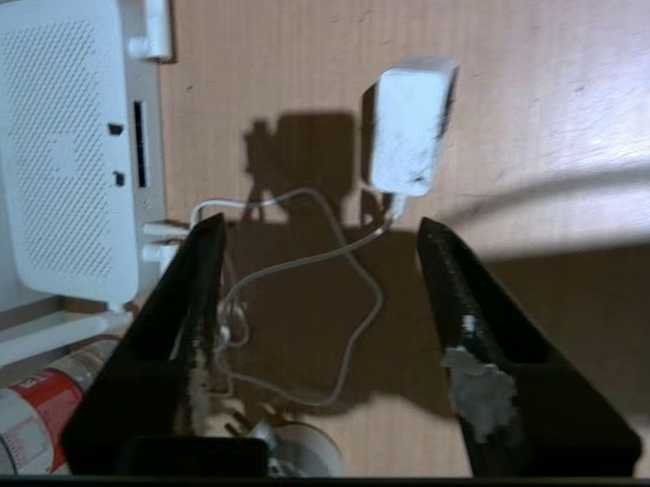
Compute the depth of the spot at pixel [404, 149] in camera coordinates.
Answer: 0.21 m.
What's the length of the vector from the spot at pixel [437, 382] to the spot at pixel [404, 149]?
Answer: 0.15 m.
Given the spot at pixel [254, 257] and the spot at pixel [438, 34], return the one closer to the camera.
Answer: The spot at pixel [438, 34].
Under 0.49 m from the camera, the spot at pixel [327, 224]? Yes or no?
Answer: Yes.
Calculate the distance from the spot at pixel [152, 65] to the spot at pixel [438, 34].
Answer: 0.18 m.
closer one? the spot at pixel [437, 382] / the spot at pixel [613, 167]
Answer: The spot at pixel [613, 167].
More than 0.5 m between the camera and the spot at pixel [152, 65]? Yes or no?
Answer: No.
